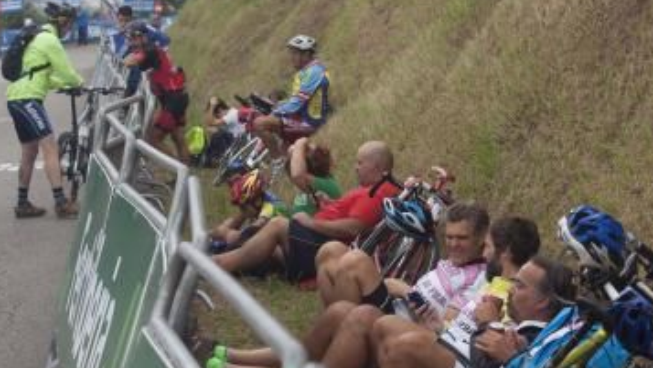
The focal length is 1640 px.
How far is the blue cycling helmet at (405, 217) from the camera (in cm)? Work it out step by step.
Opposite edges: (383, 217), (433, 217)
Actual size ≈ 27.7 cm
Apparent size = 433 - 383 = 50 px
Depth = focal length · actual size / apparent size = 1640 · 27.7 / 50 = 908.6 cm
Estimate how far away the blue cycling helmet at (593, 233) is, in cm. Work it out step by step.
Opposite edges: (558, 236), (627, 236)
Actual size ≈ 23.0 cm
Apparent size = 627 - 558 = 69 px
Depth = focal length · actual size / apparent size = 1640 · 23.0 / 69 = 546.7 cm
